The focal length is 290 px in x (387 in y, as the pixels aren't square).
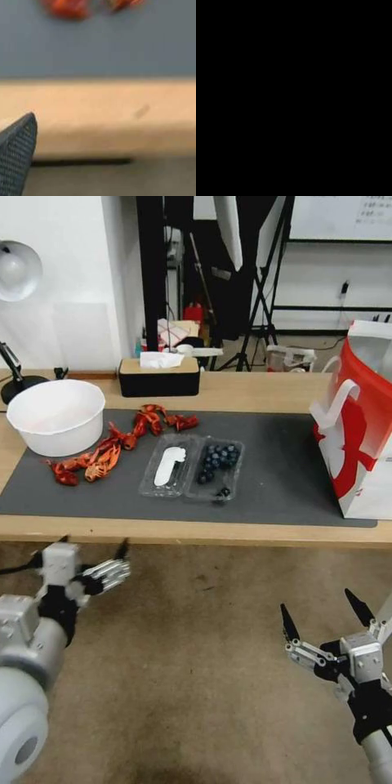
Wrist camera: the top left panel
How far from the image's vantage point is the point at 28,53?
29.4 cm

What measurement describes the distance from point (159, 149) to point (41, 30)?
0.173 m

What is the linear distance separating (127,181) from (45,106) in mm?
964

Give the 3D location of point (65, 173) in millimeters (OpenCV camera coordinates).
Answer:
(-131, 236, 1222)

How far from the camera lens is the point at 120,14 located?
331 mm

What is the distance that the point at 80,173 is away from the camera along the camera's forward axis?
47.75 inches

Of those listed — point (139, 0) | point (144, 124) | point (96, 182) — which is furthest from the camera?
point (96, 182)

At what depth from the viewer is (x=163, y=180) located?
1.142m

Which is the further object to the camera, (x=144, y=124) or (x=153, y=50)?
(x=153, y=50)

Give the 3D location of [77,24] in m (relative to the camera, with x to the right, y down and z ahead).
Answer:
(-0.022, -0.062, 0.324)

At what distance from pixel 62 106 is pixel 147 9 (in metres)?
0.155

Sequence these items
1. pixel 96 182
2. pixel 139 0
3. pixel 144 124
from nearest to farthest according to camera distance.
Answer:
1. pixel 144 124
2. pixel 139 0
3. pixel 96 182

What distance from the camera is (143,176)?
1.162m

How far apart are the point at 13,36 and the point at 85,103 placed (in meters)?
0.125

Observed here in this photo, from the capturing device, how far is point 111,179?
1.172 meters

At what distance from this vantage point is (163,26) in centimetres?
30.8

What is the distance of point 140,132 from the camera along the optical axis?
0.213 metres

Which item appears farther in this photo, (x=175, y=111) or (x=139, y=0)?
(x=139, y=0)

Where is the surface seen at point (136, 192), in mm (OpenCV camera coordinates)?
(152, 277, 1121)

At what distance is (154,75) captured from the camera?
0.252 metres

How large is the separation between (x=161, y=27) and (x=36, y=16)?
0.146 m

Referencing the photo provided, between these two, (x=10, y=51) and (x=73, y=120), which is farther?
(x=10, y=51)
